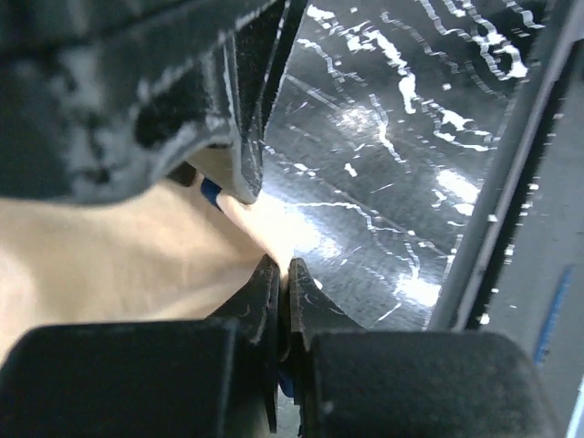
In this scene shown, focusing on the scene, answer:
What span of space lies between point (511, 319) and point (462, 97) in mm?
154

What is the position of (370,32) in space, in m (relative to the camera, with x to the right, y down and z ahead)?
(0.044, -0.107, 0.198)

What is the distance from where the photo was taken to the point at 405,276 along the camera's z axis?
0.212 meters

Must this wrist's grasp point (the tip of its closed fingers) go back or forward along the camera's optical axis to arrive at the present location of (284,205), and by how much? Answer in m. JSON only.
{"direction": "forward", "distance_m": 0.034}

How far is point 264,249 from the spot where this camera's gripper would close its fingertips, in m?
0.014

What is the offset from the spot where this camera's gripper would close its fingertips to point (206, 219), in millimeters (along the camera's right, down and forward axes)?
(-36, -21, 7)

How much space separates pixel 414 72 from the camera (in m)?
0.210

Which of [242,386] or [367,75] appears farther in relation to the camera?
[367,75]

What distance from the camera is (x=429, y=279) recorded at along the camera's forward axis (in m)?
0.218

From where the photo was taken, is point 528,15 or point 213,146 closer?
point 213,146

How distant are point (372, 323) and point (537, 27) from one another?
0.768ft

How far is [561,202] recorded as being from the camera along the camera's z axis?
257 millimetres

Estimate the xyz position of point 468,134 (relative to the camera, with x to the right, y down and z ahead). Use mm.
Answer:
(112, -56, 226)

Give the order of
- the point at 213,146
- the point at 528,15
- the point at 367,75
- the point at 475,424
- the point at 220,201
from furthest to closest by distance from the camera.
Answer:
the point at 528,15, the point at 367,75, the point at 220,201, the point at 213,146, the point at 475,424

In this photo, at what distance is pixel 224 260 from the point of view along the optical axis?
156 millimetres

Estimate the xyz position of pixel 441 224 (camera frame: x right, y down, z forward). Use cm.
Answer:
(9.2, 0.1, 22.0)

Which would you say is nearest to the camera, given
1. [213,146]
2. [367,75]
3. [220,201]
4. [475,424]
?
[475,424]

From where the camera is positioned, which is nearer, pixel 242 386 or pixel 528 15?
pixel 242 386

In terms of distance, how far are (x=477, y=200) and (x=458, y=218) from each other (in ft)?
0.069

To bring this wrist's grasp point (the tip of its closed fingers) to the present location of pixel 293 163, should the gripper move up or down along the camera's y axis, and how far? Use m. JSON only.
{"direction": "up", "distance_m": 0.050}

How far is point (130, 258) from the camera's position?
14.9cm

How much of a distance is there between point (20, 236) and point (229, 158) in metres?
0.106

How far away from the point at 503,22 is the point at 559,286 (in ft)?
0.623

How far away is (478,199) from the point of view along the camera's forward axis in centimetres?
23.2

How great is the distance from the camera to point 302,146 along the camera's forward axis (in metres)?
0.186

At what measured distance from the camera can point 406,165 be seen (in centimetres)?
21.0

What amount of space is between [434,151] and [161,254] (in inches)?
6.57
